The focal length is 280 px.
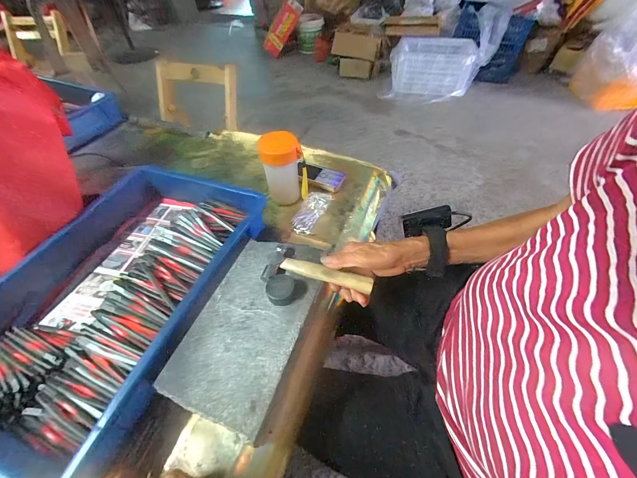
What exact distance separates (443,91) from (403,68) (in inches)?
12.64

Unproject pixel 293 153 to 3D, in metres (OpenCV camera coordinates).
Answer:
(-0.043, -0.149, 0.478)

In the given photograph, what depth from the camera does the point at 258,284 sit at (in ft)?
1.276

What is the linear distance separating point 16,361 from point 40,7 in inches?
70.65

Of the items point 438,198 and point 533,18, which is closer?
point 438,198

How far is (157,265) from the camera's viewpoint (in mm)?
403

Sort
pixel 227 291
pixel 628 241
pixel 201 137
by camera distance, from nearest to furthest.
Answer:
pixel 628 241 < pixel 227 291 < pixel 201 137

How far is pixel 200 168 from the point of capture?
64.9 centimetres

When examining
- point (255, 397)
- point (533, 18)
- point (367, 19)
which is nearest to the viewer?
point (255, 397)

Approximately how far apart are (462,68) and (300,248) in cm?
213.3

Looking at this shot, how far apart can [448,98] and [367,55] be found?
711 millimetres

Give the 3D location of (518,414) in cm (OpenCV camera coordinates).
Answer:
(15.0, 13.1, 20.6)

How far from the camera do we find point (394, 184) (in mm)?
640

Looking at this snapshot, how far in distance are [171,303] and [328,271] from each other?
0.225 m

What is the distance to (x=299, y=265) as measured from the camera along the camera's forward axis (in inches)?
15.46

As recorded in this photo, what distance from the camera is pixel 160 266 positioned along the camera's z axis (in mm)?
404

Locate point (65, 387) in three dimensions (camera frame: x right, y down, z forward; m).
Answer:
(-0.301, 0.177, 0.327)

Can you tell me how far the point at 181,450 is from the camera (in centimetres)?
31.7

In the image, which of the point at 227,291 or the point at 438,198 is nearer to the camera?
the point at 227,291

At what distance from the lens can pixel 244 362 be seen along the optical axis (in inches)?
12.73

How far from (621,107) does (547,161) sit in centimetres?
57.3

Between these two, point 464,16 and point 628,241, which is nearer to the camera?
point 628,241

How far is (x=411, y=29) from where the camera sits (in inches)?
79.56
